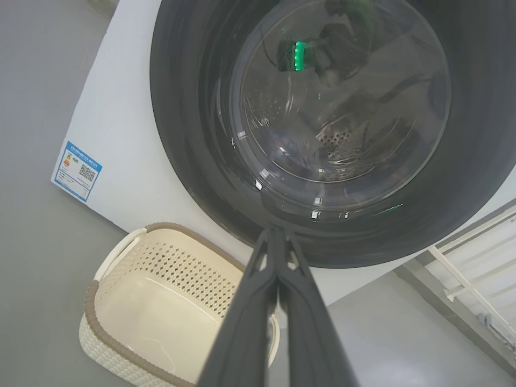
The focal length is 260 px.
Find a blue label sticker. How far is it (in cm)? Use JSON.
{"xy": [78, 172], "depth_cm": 44.9}
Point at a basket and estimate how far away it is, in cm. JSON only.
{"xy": [166, 278], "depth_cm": 50.8}
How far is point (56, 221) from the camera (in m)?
0.448
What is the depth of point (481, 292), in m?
1.161
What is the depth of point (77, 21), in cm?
81.9
